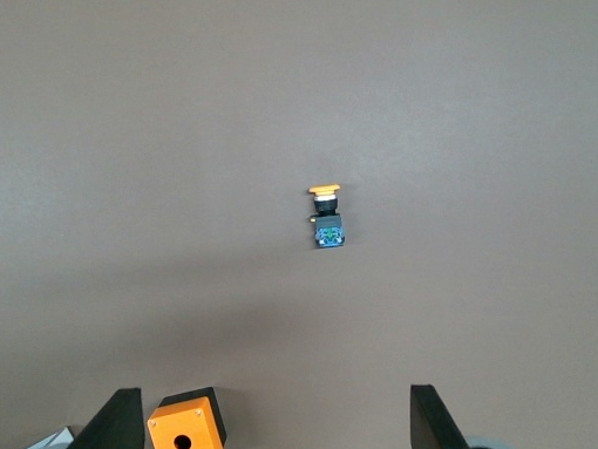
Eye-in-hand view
- How far does the camera sit from the spot at pixel x=99, y=360? Tell me briefly.
- About 24 inches.
- How far does the camera sit from the spot at pixel x=185, y=206? Tell me briefly.
- About 23 inches.
- How far does the camera sit from the spot at pixel x=68, y=345? Tell me briefly.
- About 24 inches.
- How far does the camera sit from the spot at pixel x=123, y=433? Tell me briefly.
- About 5 inches.
- How far does the camera sit from the spot at pixel x=399, y=243? Tell me briefly.
- About 23 inches.
- How far does the camera sit from the spot at pixel x=243, y=448? Tell me briefly.
- About 24 inches.
- Range to the spot at pixel x=433, y=223? Tell me briefly.
- Around 23 inches.
